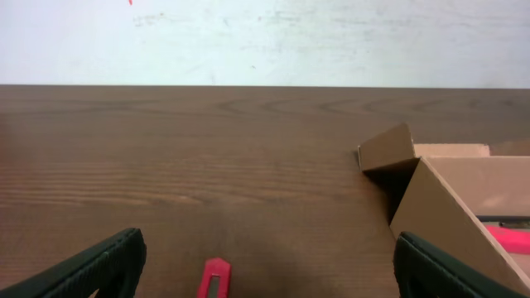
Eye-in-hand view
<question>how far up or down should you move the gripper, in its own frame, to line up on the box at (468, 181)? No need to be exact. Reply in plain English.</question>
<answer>The up/down move of the end effector in its own frame that lines it up with the box at (468, 181) is 73 millimetres down.</answer>
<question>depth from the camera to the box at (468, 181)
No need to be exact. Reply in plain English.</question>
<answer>From the look of it, the box is 266 millimetres from the camera.</answer>
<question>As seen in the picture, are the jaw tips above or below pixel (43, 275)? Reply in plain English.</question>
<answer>In the picture, the jaw tips are above pixel (43, 275).</answer>
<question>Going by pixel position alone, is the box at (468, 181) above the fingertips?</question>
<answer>Yes.</answer>
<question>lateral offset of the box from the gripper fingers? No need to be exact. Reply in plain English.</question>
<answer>The lateral offset of the box from the gripper fingertips is 201 millimetres to the right.</answer>
